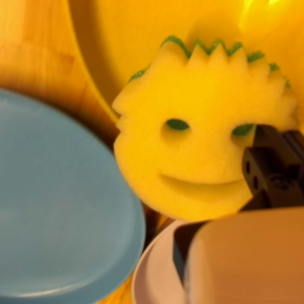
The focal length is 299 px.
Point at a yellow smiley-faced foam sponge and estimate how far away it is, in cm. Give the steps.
Position in the image: (185, 158)
Edge pixels: (146, 203), (245, 53)
Size in the image = √((245 − 146)² + (203 − 53)²) = 180 px
Actual size ≈ 9.3 cm
Distance from the camera = focal length × actual size ÷ size in the image = 299 × 9.3 ÷ 180 = 15.4 cm
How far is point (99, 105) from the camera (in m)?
0.222
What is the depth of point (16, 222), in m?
0.273
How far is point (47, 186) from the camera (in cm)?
25.4
